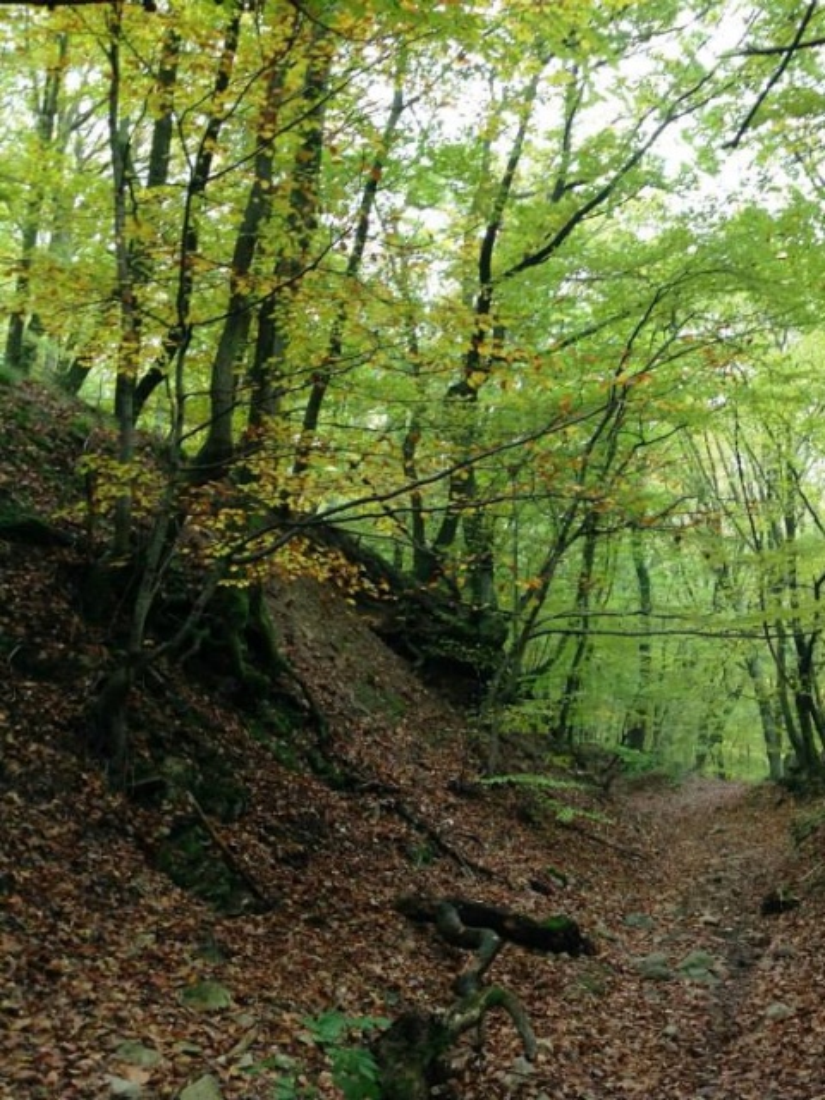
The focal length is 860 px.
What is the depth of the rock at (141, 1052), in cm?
532.0
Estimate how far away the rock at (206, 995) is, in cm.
622.3
